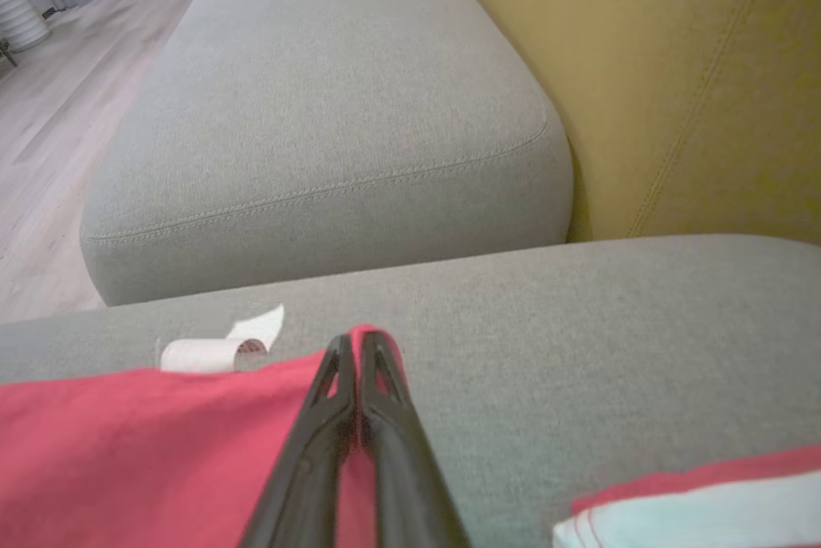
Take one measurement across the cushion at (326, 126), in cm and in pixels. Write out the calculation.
Real span ~ 49.3 cm
Opposite edges: (106, 157), (545, 96)
Apparent span = sqrt((545 - 106)**2 + (157 - 96)**2) = 443 px
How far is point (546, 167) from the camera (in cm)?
37.5
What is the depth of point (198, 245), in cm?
40.0
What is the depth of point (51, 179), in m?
1.231
